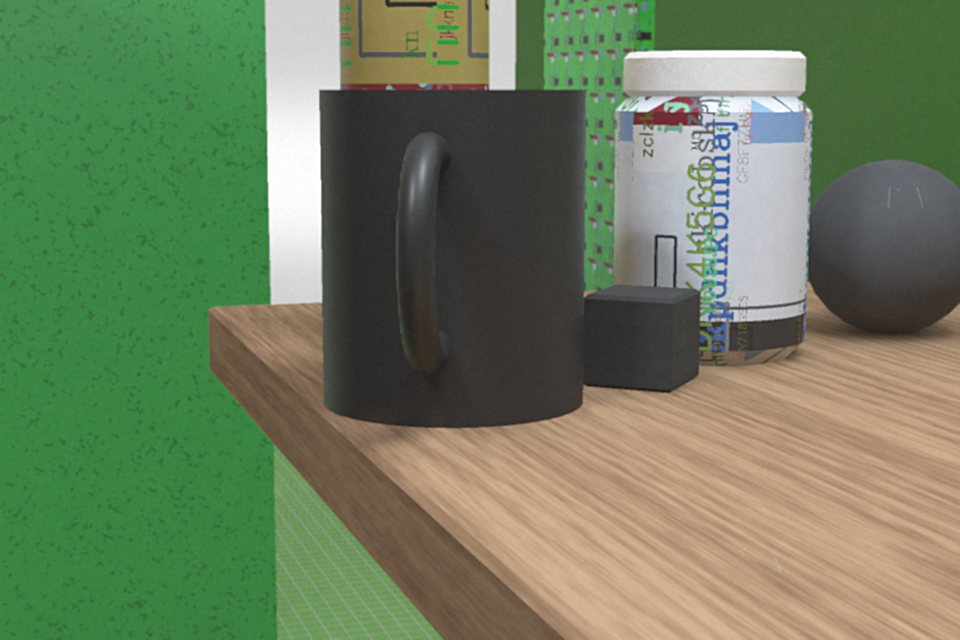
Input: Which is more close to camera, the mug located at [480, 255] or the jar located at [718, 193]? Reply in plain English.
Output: Should be the mug.
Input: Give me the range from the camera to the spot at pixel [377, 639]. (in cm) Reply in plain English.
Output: Roughly 222.2 centimeters from the viewpoint.
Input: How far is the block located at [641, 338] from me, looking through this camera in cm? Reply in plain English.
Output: 48.8 centimeters from the camera.
